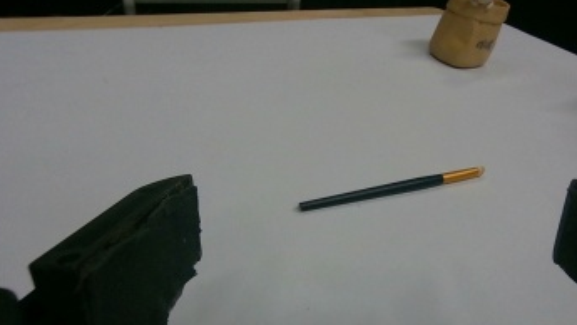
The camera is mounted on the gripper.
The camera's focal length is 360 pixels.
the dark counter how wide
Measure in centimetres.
Dark counter not visible
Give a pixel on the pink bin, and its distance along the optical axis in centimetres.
Not in frame
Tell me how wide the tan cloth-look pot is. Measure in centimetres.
7.1cm
